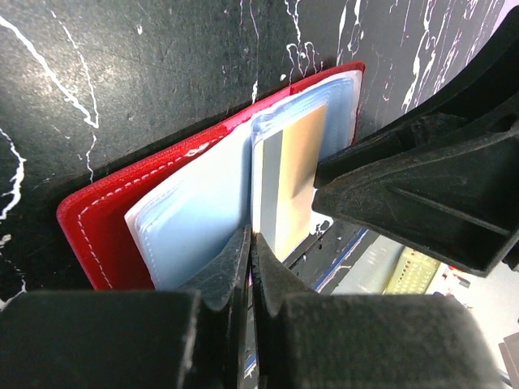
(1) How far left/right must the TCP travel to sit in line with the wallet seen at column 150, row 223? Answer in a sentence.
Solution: The horizontal offset in the image from the tool tip to the wallet seen at column 150, row 223 is 2.9 centimeters to the left.
